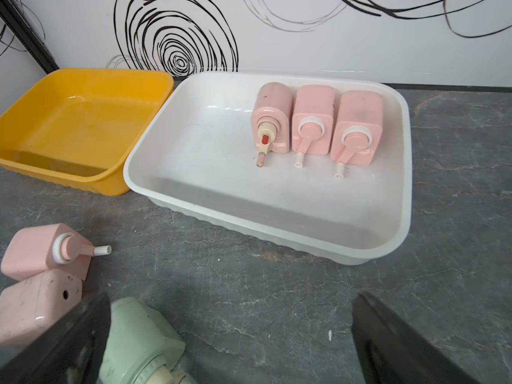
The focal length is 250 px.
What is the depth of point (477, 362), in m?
0.227
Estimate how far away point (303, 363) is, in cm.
25.1
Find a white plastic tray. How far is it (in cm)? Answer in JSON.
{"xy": [343, 220], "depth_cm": 32.4}
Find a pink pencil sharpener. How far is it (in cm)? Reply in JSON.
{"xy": [45, 247], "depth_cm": 29.6}
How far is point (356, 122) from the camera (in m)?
0.312
